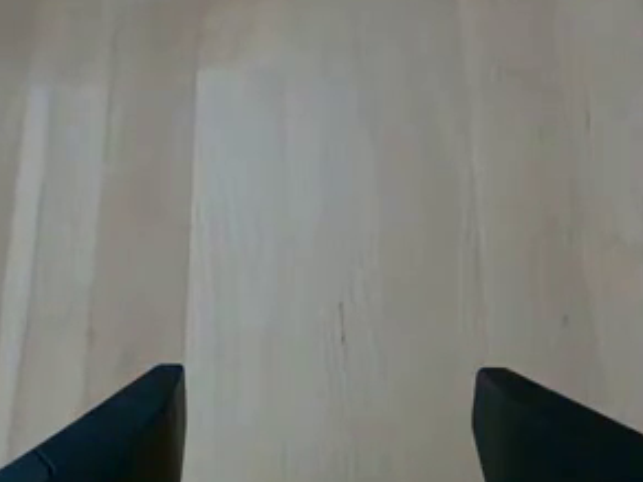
Of the spot at <450, 5> and the spot at <131, 333>, the one in front from the camera's view is the spot at <131, 333>.
The spot at <434, 243> sits 0.349 m from the camera.
The distance from the camera to the spot at <14, 89> is 0.379 m.
The 3D distance between the spot at <14, 89> and the spot at <434, 243> comes to 0.239 m.
Measured from the camera, the spot at <571, 432> is 0.083 m away.
The distance from the camera to the spot at <318, 216> comes out to 0.353 m.
From where the picture was taken, the spot at <120, 183> is about 0.360 m away.
Going straight from the spot at <131, 333> to the spot at <571, 432> covers 0.278 m.
